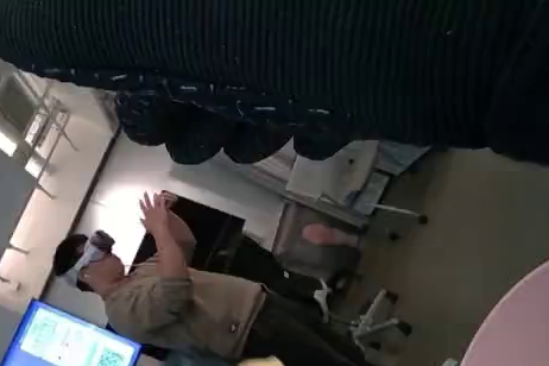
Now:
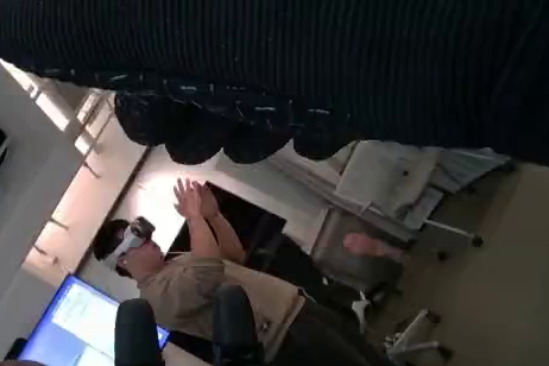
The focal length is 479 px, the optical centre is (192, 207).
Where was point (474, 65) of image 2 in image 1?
on the gripper
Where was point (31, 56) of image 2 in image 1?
on the gripper
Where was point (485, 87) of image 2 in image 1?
on the gripper
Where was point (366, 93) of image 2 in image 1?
on the gripper
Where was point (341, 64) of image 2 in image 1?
on the gripper
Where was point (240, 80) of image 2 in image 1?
on the gripper
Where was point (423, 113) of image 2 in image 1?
on the gripper
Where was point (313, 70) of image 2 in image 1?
on the gripper
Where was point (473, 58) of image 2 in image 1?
on the gripper
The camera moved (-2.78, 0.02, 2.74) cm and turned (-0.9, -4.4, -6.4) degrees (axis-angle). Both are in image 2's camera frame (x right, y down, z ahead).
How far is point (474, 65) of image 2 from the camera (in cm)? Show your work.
In image 1: it moves with the camera, so can't triangulate
Estimated depth ~ 6.5 cm
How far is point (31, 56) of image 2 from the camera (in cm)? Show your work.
In image 1: it moves with the camera, so can't triangulate
Estimated depth ~ 9.1 cm
